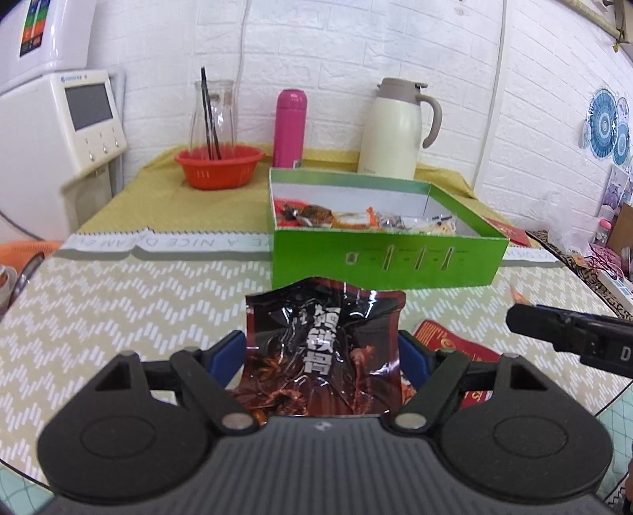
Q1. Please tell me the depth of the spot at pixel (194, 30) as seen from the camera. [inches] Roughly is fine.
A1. around 18 inches

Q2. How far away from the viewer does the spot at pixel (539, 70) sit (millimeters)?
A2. around 579 millimeters

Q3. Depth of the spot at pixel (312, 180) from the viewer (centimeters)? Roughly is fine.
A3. around 43 centimeters

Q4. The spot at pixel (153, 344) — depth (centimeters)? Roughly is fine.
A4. around 20 centimeters

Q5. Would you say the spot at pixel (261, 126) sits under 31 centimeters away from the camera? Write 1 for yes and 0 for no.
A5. 0

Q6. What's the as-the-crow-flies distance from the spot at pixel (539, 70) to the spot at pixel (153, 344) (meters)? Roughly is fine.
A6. around 1.10 meters

